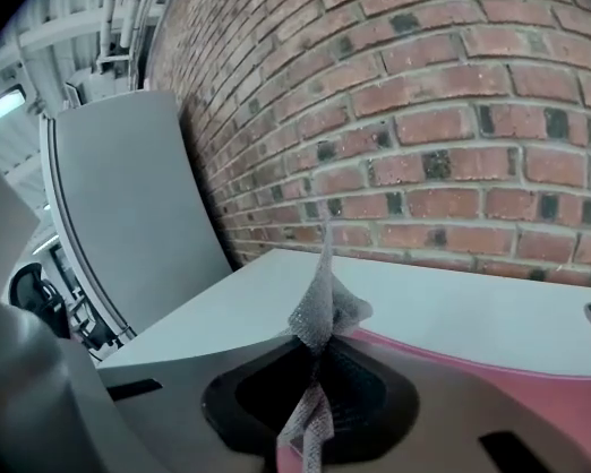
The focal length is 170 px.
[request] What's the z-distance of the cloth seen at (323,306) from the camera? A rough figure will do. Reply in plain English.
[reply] 9 centimeters, roughly.
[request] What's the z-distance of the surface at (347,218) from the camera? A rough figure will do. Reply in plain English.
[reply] 34 centimeters, roughly.
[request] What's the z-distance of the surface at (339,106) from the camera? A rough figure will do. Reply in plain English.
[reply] 25 centimeters, roughly.
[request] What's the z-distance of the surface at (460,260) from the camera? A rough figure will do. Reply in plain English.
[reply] 21 centimeters, roughly.
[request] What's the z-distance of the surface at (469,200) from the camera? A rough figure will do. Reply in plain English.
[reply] 17 centimeters, roughly.
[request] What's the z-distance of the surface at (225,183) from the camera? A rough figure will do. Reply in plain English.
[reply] 63 centimeters, roughly.
